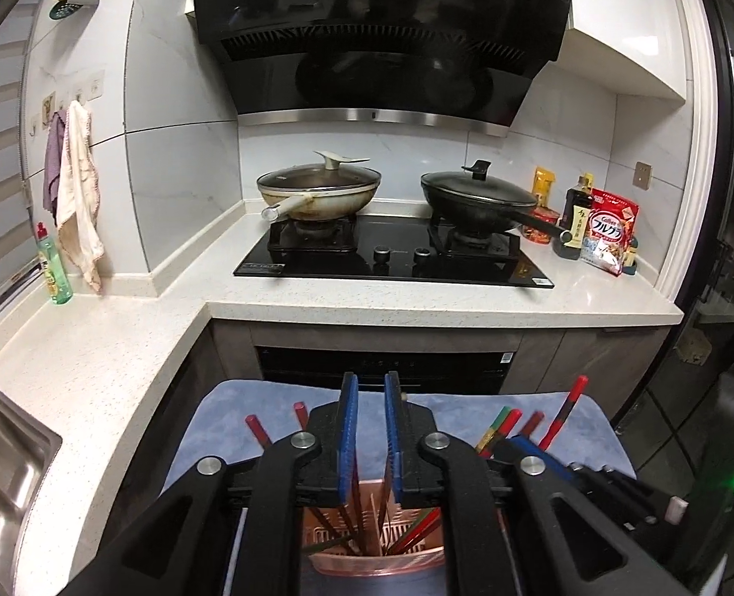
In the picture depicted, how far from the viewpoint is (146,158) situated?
1.549 feet

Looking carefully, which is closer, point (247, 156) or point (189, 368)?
point (189, 368)

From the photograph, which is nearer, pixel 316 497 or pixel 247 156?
pixel 316 497

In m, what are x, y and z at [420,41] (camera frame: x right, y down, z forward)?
(0.133, -0.659, 0.585)

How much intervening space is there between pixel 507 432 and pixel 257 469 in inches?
7.58

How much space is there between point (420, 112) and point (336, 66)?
294 millimetres

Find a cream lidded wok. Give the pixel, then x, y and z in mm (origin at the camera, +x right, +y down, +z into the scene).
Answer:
(319, 188), at (-104, -241, 644)

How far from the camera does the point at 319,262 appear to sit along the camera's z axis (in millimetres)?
705

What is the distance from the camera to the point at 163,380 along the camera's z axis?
15.88 inches

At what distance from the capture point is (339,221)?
83.9cm

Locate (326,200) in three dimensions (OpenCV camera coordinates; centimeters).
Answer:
(-8.9, -21.5, 65.5)

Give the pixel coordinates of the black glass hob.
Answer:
(395, 266)

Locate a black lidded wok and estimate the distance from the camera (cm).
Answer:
(481, 200), 63.9 cm

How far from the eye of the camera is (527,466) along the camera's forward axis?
0.201ft

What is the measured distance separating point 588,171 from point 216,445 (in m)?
1.436

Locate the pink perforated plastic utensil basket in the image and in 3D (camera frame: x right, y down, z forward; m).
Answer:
(375,560), at (0.005, 0.181, 0.157)

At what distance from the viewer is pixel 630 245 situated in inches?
29.40

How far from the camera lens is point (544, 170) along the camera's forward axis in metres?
0.935

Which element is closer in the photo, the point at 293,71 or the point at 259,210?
the point at 293,71

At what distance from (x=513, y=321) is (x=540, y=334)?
109mm

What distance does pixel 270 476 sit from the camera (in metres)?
0.061
